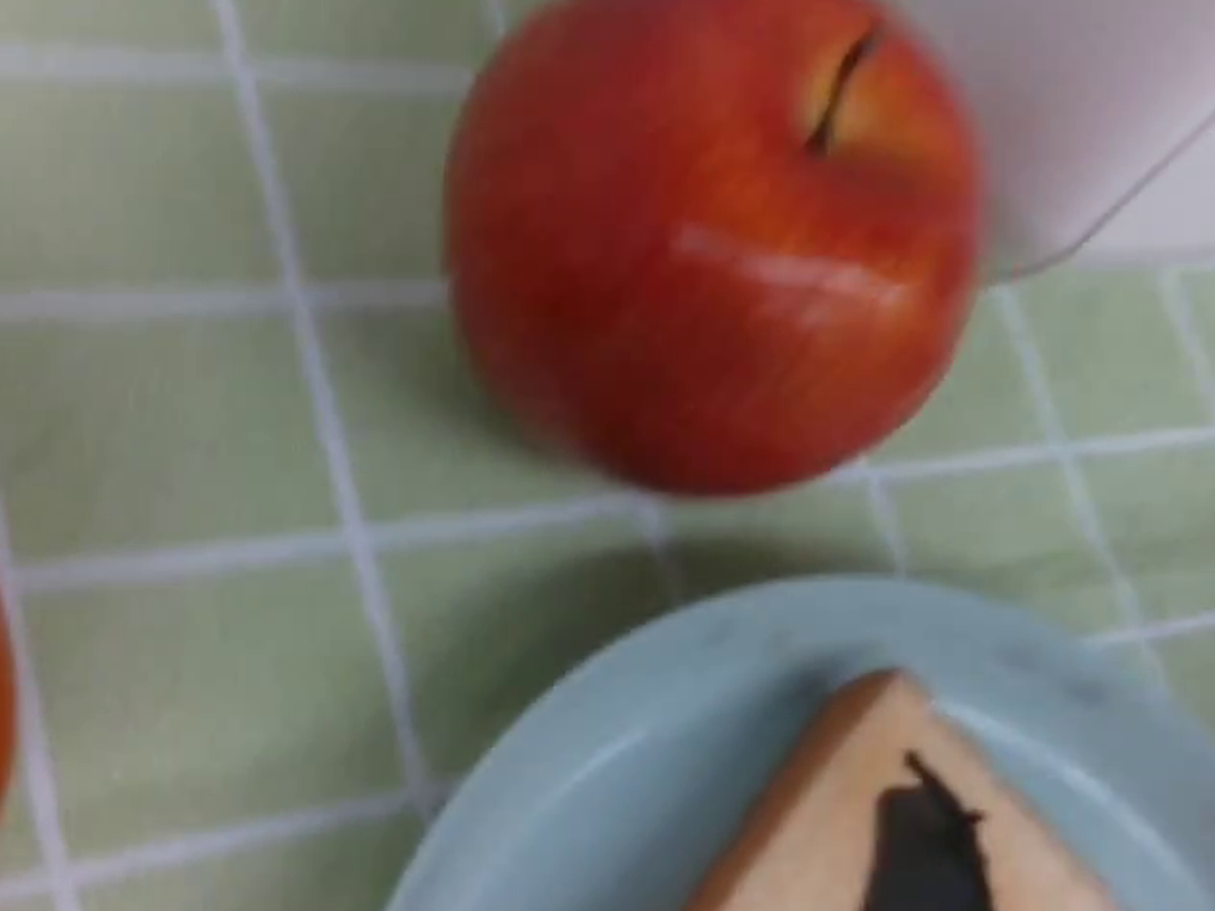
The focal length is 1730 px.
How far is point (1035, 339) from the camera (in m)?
0.379
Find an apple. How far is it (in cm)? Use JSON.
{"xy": [712, 216], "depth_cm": 22.4}
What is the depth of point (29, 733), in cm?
23.6
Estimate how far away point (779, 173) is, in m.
0.226
